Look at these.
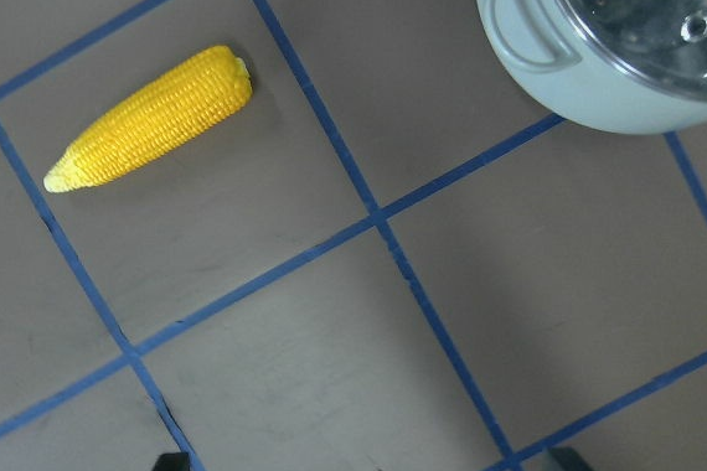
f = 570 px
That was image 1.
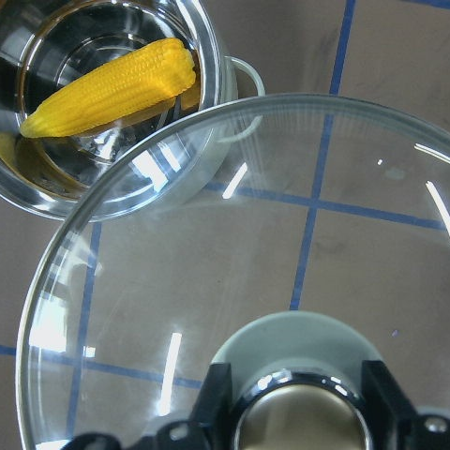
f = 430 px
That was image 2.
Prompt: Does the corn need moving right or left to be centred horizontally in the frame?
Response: right

